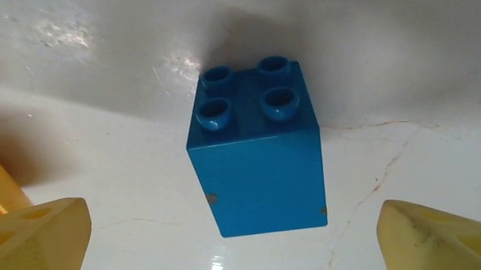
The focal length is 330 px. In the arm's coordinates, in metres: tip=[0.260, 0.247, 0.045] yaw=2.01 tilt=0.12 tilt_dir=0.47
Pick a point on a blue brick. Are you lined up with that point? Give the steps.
Blue brick: pixel (258, 149)
Spot straight below the gripper: (235, 211)
Error right in the picture ≈ 0.005 m
Error up in the picture ≈ 0.025 m
Picture right, in the arm's axes = (cos(yaw), sin(yaw)) = (cos(2.01), sin(2.01)) = (-0.425, 0.905)
Picture up, in the arm's axes = (-sin(yaw), cos(yaw)) = (-0.905, -0.425)
Move = error right × picture right + error up × picture up = 0.005 × (-0.425, 0.905) + 0.025 × (-0.905, -0.425) = (-0.025, -0.006) m
Target = tip + move = (0.260, 0.247) + (-0.025, -0.006) = (0.235, 0.241) m
Distance to move = √((-0.025)² + (-0.006)²) = 0.026 m
Lined up (within 0.02 m)? 0.026 ≥ 0.02, so no
